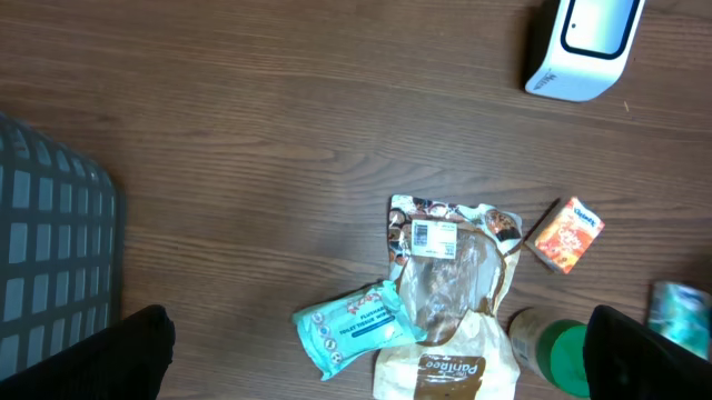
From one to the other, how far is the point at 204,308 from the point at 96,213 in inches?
5.67

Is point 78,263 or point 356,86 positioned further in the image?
point 356,86

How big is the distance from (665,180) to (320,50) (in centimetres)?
45.9

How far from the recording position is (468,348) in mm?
381

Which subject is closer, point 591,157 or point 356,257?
point 356,257

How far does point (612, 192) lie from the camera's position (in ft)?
1.449

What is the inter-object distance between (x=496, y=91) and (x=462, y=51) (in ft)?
0.216

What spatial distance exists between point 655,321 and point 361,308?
350 mm

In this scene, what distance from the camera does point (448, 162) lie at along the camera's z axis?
432mm

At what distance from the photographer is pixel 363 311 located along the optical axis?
1.227ft

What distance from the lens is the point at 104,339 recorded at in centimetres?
7.3

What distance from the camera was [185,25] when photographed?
1.405 feet

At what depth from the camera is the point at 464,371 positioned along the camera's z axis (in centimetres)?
38.0

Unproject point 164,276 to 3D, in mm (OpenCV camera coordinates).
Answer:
(-213, 83, 397)

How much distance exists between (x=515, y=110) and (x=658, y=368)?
1.393ft

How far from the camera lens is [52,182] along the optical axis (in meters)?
0.275

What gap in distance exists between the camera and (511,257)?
0.404 metres

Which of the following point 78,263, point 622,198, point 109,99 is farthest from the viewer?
point 622,198

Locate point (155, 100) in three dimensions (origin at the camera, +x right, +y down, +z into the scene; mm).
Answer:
(-234, -117, 416)

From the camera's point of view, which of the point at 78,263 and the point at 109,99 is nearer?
the point at 78,263

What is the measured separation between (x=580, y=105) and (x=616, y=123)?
2.08 inches

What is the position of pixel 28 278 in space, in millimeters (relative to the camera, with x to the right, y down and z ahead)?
(-232, 55, 252)

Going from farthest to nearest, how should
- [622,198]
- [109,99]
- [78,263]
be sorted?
[622,198] → [109,99] → [78,263]
